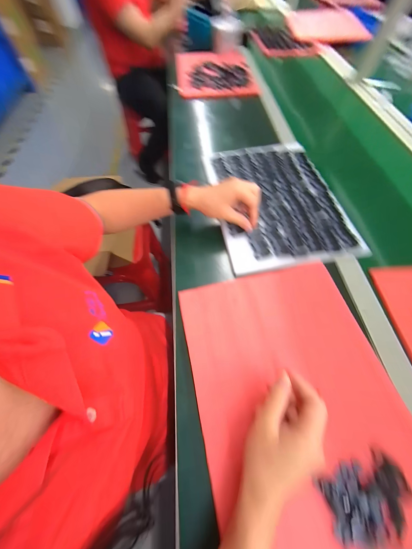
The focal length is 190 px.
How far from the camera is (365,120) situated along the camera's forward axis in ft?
2.322

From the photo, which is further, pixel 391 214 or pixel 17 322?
pixel 391 214

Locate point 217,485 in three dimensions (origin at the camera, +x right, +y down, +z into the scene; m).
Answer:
(0.014, 0.237, 0.218)

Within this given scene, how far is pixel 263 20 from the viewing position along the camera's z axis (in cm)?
99.5

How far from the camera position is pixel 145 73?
102.8 centimetres

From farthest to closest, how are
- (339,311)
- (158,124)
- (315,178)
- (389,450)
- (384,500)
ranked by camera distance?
1. (158,124)
2. (315,178)
3. (339,311)
4. (389,450)
5. (384,500)

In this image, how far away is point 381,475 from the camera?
21.4 centimetres

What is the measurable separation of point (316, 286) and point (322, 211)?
0.551 feet

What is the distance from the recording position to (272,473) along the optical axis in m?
0.170

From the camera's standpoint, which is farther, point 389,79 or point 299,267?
point 389,79

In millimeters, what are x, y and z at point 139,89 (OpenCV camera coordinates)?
(-383, -1083, 1119)

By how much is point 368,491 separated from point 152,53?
5.159 ft

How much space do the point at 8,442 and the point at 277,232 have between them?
41.3cm

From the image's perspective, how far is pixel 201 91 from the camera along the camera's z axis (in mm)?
637

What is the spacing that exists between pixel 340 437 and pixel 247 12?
1.798 meters

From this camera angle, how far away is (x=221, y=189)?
32.2 cm

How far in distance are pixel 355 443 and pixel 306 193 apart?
0.417 metres

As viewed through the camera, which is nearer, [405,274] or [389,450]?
[389,450]

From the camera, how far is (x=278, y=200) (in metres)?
0.408

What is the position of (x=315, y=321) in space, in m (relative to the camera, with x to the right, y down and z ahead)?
(0.176, 0.075, 0.310)

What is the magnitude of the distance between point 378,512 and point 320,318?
208 millimetres

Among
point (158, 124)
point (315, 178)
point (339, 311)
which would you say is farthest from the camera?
point (158, 124)

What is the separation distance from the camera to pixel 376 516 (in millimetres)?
199
